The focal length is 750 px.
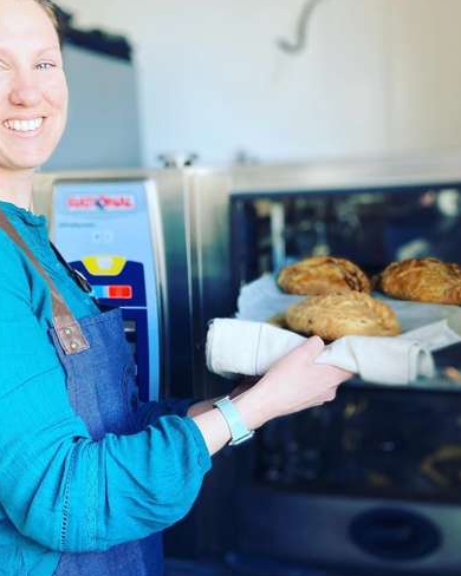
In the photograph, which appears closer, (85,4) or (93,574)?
(93,574)

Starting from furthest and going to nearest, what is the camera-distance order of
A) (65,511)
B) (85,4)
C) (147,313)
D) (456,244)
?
(85,4) → (456,244) → (147,313) → (65,511)

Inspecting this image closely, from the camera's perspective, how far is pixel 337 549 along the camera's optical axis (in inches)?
55.5

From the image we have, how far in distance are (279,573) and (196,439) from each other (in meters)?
0.72

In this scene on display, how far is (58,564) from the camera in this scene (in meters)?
0.86

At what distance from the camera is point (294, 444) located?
5.61 ft

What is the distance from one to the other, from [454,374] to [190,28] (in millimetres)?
1275

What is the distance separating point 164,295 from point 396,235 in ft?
3.29

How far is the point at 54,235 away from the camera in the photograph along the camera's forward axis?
1.14 m

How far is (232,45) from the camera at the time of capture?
2.25 metres

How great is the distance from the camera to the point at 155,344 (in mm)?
1108

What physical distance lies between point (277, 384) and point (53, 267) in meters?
0.30

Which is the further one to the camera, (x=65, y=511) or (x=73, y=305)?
(x=73, y=305)

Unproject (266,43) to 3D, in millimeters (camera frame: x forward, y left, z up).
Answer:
(2221, -106, 722)

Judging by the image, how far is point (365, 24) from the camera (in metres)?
2.14

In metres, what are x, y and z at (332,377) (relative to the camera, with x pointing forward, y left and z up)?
(0.90, -0.12, -0.11)

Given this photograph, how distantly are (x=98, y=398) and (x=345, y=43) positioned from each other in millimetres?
1607

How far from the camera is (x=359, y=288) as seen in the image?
1113mm

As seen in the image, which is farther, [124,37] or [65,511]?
[124,37]

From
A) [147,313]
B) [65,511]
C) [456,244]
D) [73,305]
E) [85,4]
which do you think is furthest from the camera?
[85,4]

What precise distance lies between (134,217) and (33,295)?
14.2 inches

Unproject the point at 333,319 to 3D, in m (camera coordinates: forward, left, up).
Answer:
(0.95, -0.13, -0.04)

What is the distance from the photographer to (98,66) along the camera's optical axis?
6.09ft
